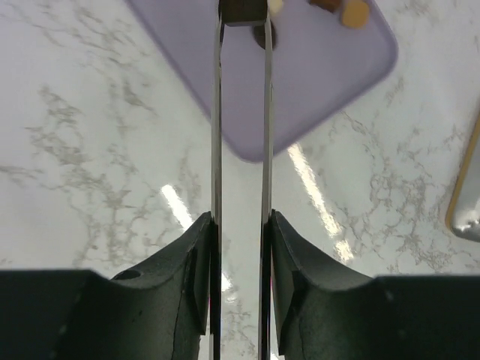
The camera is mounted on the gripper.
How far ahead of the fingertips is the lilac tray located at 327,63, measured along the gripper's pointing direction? The lilac tray located at 327,63: 9.2in.
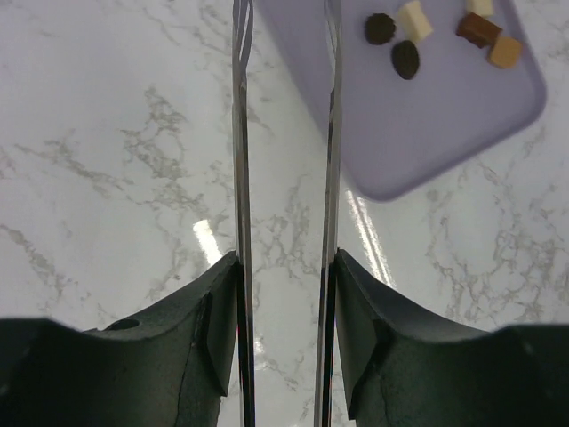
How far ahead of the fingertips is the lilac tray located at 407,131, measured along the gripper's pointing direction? The lilac tray located at 407,131: 8.3in.
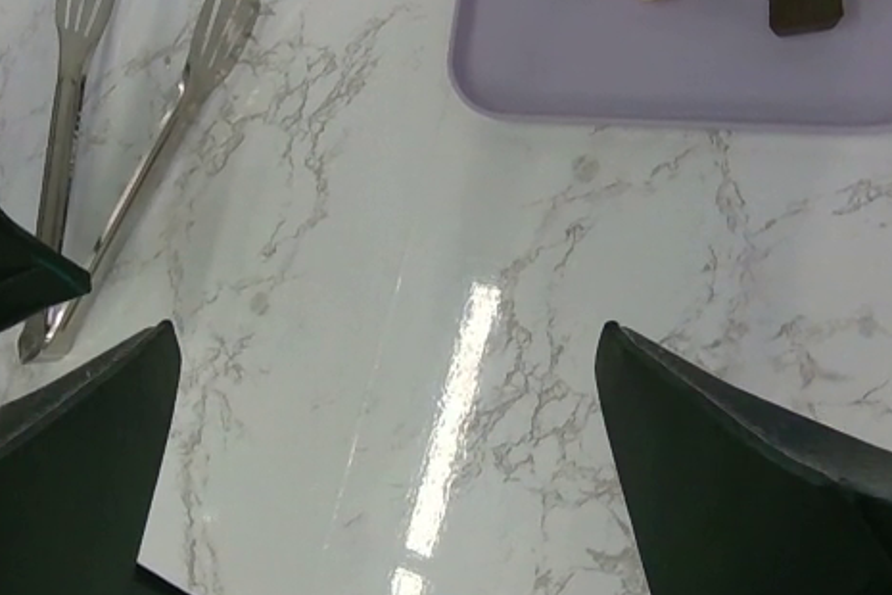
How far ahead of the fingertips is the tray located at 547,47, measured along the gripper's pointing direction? The tray located at 547,47: 9.2in.
